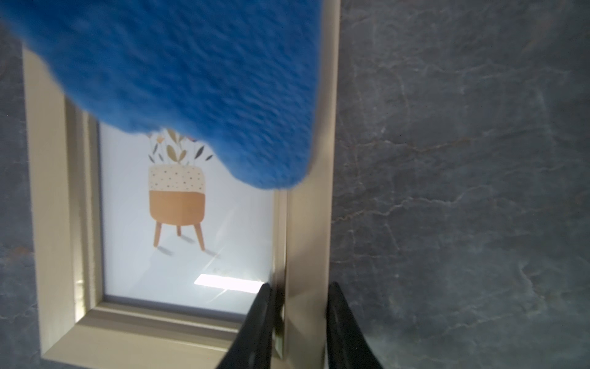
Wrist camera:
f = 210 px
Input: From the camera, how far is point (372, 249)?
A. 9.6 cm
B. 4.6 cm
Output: A
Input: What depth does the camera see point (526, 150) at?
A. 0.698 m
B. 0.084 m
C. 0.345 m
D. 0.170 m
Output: B
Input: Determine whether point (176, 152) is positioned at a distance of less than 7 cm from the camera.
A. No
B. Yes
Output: A
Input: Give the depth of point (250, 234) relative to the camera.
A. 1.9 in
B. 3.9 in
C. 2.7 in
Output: B
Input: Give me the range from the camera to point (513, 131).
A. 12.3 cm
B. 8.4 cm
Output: B
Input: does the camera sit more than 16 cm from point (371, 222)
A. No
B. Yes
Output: A
